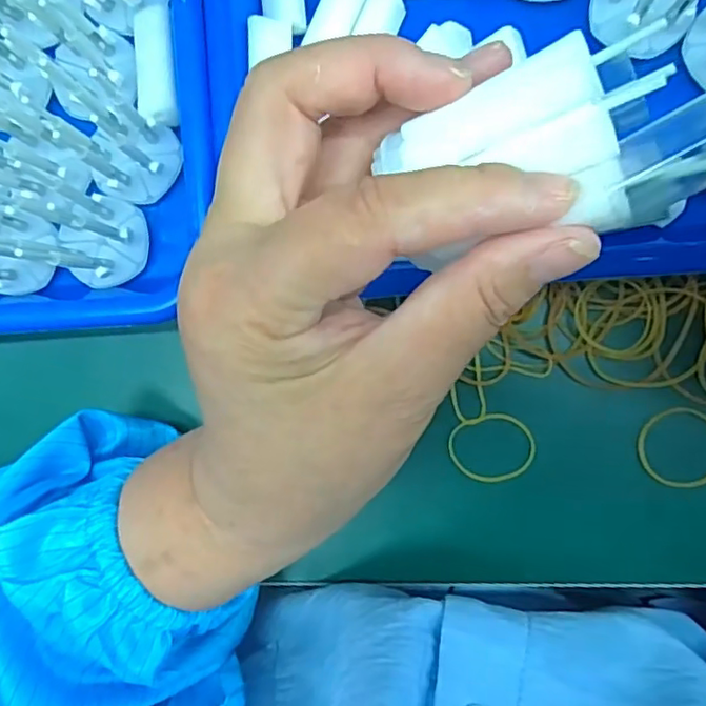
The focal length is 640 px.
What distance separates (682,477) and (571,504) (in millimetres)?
45

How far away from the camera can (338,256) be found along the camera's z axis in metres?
0.134

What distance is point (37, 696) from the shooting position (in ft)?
0.659

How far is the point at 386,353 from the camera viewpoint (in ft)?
0.491

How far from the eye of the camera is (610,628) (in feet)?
0.800

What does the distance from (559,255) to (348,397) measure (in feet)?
0.188

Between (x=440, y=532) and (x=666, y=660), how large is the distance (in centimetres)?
9.4

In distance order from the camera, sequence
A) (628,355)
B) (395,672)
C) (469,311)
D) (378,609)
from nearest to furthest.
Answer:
(469,311) < (395,672) < (378,609) < (628,355)

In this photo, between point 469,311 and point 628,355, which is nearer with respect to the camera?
point 469,311

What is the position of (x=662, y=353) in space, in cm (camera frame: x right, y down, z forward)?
(12.5, 0.0, 26.2)

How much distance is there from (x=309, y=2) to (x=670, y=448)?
0.239 meters

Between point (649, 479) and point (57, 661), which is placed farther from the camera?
point (649, 479)

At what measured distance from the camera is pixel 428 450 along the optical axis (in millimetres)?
285

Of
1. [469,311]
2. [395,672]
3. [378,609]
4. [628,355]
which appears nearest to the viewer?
[469,311]

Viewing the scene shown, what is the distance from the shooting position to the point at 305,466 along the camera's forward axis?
15.6cm

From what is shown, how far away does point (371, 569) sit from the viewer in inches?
11.15

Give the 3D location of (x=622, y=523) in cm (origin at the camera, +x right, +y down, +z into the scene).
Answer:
(11.0, 7.0, 26.7)

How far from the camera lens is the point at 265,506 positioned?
16.8 cm

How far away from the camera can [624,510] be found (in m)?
0.267

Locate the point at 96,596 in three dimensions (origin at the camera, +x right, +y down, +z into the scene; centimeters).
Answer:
(-8.0, 7.5, 20.0)

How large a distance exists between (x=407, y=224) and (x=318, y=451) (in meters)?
0.058

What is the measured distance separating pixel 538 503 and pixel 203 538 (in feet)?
0.495

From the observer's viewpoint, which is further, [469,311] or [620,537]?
[620,537]
